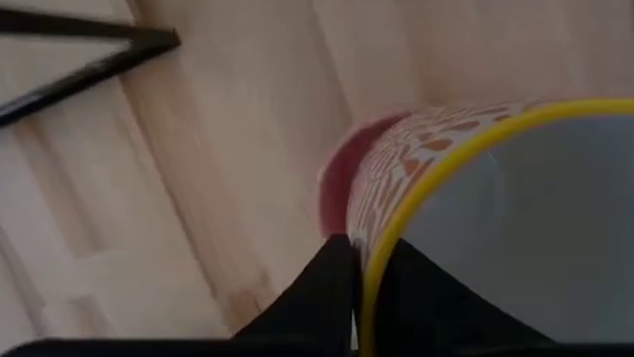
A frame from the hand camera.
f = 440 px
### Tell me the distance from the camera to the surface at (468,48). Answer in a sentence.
It's roughly 27 centimeters from the lens.

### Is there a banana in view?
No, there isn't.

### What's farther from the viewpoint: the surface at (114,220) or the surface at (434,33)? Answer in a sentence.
My answer is the surface at (114,220).

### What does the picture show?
It shows a close-up of a patterned cup-like container by a dark gripper, above a light wooden surface.

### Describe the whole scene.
A cup-like container with a bright rim, a pale interior and a reddish-brown pattern on its outside fills much of the right side. A pinkish-red rounded object is partly hidden behind it, on a light wooden surface. Dark gripper parts show along the bottom, and a black angular object is at the upper left.

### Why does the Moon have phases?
As the Moon orbits Earth, we see different amounts of its sunlit half.

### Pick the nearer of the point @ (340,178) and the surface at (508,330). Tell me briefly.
The surface at (508,330), by the look of it.

